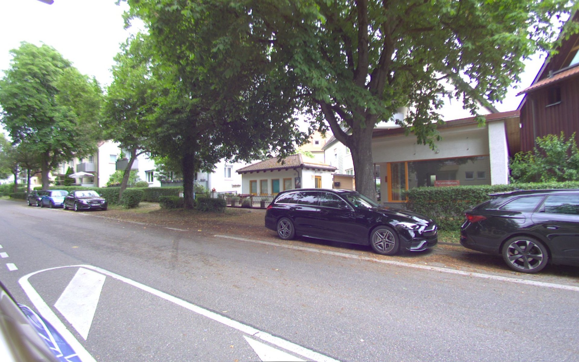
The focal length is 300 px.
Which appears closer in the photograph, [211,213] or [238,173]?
[211,213]

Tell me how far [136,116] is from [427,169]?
1625 centimetres

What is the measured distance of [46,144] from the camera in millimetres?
30951

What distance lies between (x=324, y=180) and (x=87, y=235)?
55.0 feet

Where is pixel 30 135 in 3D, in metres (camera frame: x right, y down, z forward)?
(-31.08, -5.27, 36.73)

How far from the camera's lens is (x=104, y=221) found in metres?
13.7

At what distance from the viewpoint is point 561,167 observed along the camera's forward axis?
11.8 metres

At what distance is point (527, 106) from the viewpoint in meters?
14.2

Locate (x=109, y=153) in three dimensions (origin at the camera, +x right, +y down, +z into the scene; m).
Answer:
(-25.65, -3.79, 43.96)

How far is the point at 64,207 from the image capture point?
21535 mm

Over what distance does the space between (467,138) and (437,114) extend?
4.71 meters

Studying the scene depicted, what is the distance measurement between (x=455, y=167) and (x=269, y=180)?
12.3 meters

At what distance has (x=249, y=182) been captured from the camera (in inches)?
956

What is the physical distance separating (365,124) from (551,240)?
4.88 m

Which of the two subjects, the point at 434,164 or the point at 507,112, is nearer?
the point at 507,112

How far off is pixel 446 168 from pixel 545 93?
5.64 meters

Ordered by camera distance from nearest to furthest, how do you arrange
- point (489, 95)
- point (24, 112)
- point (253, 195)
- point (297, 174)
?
point (489, 95) → point (297, 174) → point (253, 195) → point (24, 112)

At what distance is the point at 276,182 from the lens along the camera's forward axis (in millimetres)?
22675

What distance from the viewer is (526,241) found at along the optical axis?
17.0 feet

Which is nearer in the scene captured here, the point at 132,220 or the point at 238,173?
the point at 132,220

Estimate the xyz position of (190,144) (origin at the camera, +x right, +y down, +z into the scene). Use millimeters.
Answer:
(-4693, -1719, 14965)

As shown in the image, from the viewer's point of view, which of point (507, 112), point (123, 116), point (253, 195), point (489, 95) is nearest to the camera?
point (489, 95)

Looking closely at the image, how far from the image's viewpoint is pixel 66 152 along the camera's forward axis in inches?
1432
